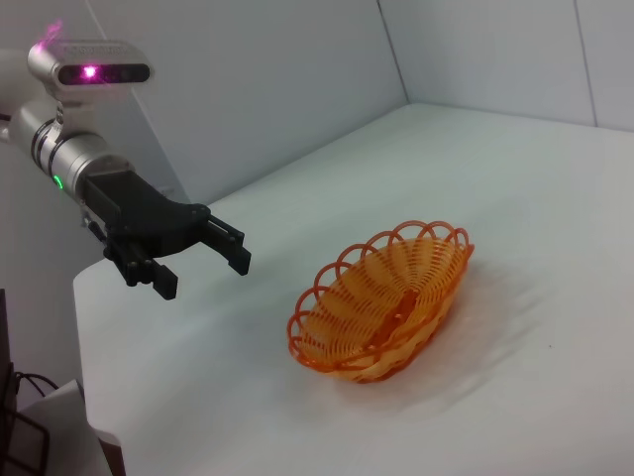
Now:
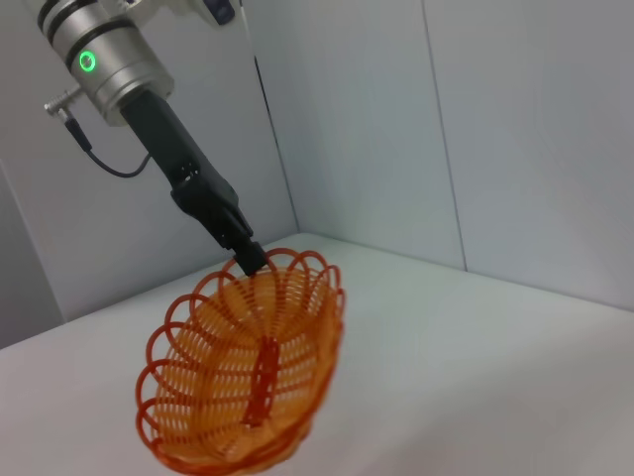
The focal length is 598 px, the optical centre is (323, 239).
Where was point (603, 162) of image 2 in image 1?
out of view
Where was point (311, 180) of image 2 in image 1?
[419, 46]
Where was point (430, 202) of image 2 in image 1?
[554, 55]
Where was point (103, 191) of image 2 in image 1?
[215, 81]
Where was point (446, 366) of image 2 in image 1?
[577, 226]
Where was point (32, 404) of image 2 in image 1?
[183, 282]
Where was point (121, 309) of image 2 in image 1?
[245, 195]
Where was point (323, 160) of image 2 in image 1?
[431, 21]
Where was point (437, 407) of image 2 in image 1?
[570, 265]
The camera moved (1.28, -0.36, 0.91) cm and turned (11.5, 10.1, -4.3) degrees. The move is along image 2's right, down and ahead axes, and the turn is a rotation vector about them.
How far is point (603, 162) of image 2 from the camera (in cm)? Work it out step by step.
Match in image 1: out of view, so can't triangulate
Depth ≈ 50.5 cm
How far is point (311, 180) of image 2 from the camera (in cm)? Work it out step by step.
Match in image 1: (419, 46)
Lens distortion: small
Without the rotation = (419, 46) rotated by (-11.5, -10.1, 4.3) degrees = (320, 177)
Shift in x = 320 - 311 = 9 px, too small to triangulate
Depth ≈ 96.2 cm
